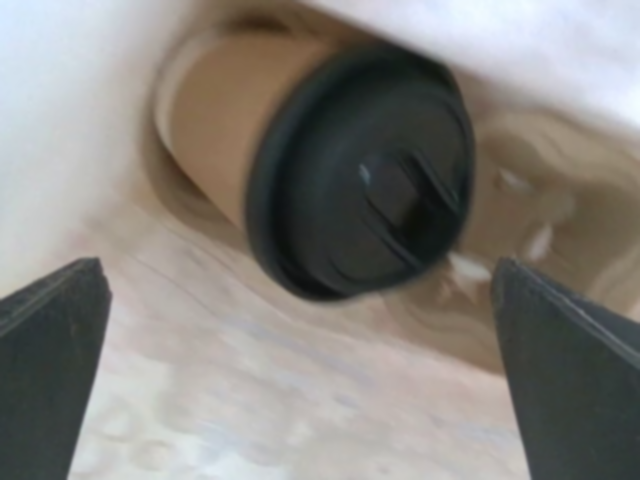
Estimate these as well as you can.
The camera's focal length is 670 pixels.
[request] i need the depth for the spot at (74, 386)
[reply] 5.1 inches.
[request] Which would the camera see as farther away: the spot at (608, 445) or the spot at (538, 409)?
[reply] The spot at (538, 409).
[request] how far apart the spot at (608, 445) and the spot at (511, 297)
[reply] 1.8 inches.
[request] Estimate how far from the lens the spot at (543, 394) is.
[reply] 4.7 inches.
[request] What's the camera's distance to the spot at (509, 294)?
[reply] 5.4 inches.
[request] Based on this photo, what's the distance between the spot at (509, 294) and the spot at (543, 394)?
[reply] 1.0 inches.
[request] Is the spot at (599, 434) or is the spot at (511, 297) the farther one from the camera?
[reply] The spot at (511, 297).
